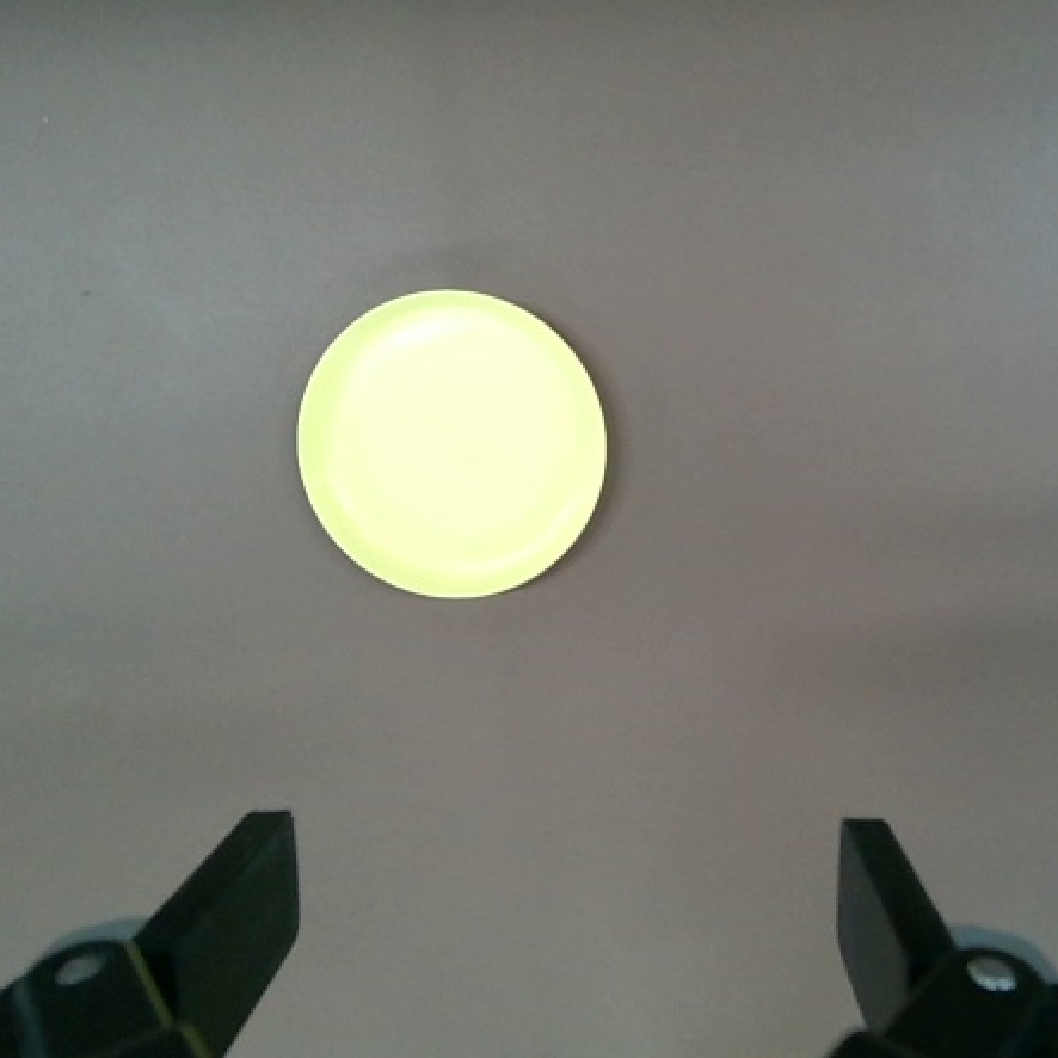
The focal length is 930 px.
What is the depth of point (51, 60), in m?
0.538
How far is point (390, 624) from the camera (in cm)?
58.6
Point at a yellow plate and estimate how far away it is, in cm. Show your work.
Position in the image: (450, 416)
Edges: (299, 444), (605, 444)
Size in pixels = 605 − 299 = 306 px
Real size ≈ 18.4 cm
Depth = focal length × real size / size in pixels = 930 × 18.4 / 306 = 55.9 cm
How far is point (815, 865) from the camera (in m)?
0.603
